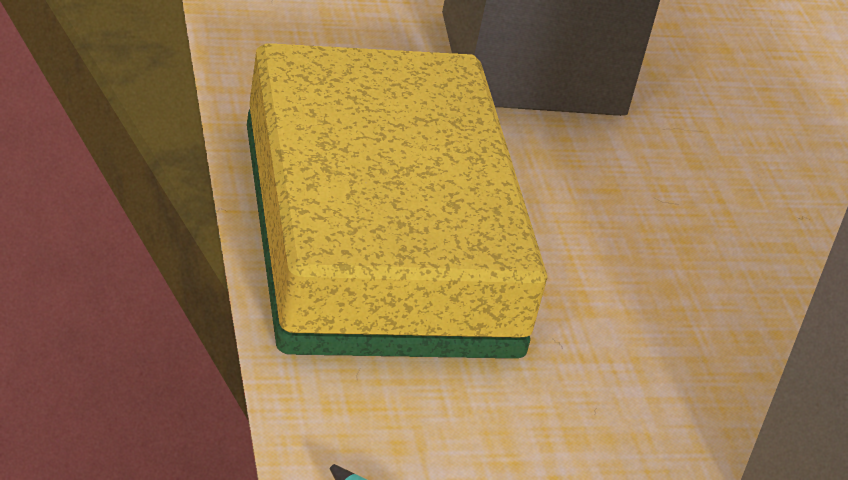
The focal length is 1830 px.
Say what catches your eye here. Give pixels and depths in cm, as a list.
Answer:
- sponge (389,206): 43.6 cm

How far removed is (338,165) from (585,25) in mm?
101

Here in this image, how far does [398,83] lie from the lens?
1.568 ft

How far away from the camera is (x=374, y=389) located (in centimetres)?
42.6

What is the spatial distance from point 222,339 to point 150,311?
1.312 metres

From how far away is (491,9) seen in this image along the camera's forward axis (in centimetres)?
50.3

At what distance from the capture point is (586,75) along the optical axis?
1.708 feet

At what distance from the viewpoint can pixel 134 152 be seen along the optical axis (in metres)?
0.489

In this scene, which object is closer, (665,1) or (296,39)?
(296,39)

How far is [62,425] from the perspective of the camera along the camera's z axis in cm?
161.5

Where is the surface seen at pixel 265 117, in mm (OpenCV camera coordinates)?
(-40, -31, 460)

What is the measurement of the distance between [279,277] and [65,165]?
1516 mm

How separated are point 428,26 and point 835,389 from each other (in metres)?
0.213

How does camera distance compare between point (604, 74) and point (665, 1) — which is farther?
point (665, 1)

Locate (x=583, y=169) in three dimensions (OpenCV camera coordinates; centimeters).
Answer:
(4.4, -2.0, 50.9)

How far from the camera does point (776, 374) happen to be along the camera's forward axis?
454mm

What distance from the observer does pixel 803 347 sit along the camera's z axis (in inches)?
15.21
